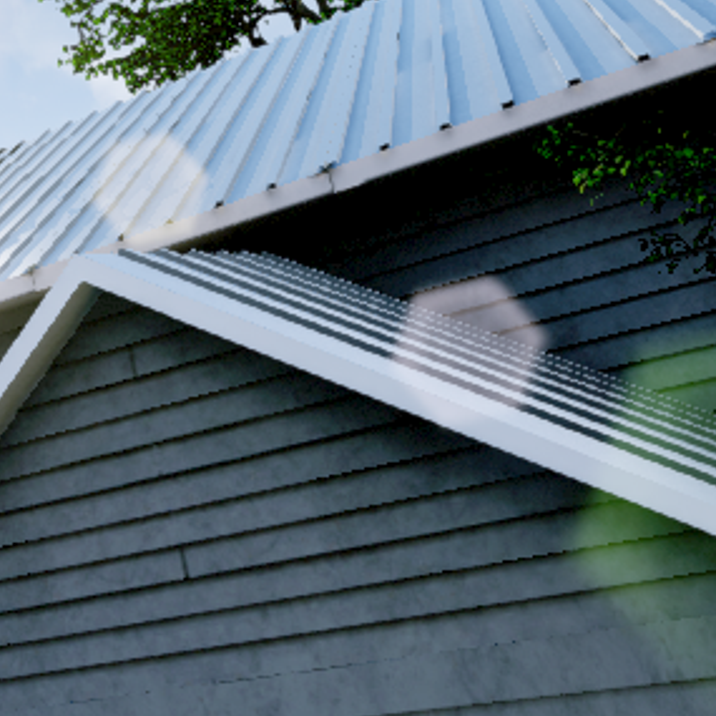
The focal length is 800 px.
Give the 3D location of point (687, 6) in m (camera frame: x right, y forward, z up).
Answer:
(2.56, 6.26, 2.78)

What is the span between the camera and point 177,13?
25.2 meters

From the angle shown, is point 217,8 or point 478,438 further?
point 217,8

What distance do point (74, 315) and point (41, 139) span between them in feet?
32.7

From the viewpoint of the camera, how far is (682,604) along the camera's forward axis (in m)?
3.91

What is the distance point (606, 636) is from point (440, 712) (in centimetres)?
90

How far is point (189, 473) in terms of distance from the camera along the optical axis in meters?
4.43

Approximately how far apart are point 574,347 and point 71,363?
407 cm

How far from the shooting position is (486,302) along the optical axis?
6.89 m

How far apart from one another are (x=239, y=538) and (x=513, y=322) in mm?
3365

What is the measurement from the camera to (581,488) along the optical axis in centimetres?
395

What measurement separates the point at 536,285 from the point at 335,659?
3.62 m

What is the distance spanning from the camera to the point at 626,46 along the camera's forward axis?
609 cm

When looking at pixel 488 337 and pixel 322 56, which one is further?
pixel 322 56

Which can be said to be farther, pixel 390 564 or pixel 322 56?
pixel 322 56

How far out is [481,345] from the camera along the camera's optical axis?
5.95m

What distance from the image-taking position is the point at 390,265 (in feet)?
23.1

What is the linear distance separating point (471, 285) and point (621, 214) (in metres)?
1.32

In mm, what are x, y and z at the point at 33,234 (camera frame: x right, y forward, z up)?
(-3439, 8126, 1318)

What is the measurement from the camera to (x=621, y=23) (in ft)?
21.3

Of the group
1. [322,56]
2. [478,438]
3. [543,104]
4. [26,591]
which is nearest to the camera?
[478,438]

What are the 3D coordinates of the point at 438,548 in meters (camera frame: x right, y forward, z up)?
(0.37, 4.15, -0.91)

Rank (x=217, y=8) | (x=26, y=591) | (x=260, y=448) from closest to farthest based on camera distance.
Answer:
(x=260, y=448) < (x=26, y=591) < (x=217, y=8)
